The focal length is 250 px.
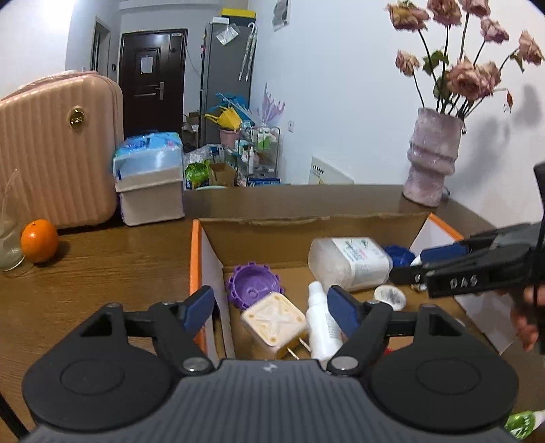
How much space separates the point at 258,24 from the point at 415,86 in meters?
2.332

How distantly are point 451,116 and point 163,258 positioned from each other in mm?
636

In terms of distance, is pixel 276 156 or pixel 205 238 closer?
pixel 205 238

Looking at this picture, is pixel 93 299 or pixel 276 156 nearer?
pixel 93 299

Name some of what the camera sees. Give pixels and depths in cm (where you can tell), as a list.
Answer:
- cream plug adapter (272, 318): 19.6 cm
- purple cap (253, 284): 24.9 cm
- open cardboard box (306, 222): 28.2 cm
- pink suitcase (58, 150)
- green bottle (519, 420)

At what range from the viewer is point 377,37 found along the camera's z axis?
0.835m

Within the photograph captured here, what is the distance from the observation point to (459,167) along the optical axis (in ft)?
2.050

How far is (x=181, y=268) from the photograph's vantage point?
11.37 inches

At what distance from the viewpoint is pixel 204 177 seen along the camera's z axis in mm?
2354

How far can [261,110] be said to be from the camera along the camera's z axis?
2319 mm

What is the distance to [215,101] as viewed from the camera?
8.277 feet

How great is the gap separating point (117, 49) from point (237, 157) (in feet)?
11.124

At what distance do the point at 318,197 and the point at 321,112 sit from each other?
3.564 feet

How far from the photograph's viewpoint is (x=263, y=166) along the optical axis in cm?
205.5

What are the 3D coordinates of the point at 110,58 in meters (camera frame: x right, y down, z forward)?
(-2.519, -2.637, 2.685)

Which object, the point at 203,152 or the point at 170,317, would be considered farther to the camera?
the point at 203,152

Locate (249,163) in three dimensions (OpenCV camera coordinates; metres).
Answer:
(-0.182, -0.515, 2.006)

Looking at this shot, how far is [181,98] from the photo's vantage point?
386.7 centimetres
